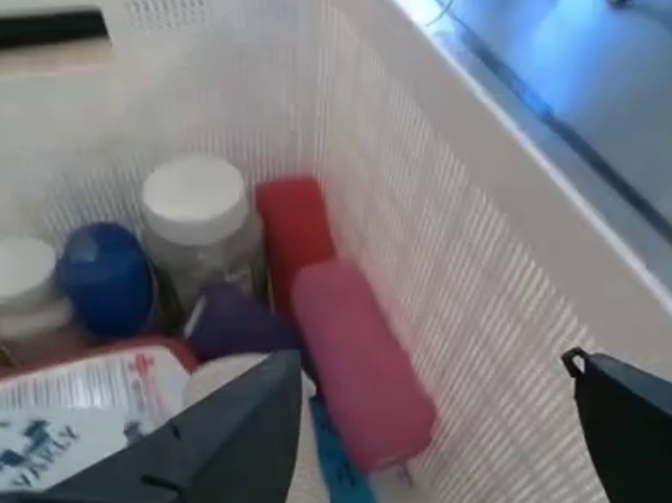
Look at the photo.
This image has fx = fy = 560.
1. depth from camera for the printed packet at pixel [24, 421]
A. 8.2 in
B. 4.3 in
A
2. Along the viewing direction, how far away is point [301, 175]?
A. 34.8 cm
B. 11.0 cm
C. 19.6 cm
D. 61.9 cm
A
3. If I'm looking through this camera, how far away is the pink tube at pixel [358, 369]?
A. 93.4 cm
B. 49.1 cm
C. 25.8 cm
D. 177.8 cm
C
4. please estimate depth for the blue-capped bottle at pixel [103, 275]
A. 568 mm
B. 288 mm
B
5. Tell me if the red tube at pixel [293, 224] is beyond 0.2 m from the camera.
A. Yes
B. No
A
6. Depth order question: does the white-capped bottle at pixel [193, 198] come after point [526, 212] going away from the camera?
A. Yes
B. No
A
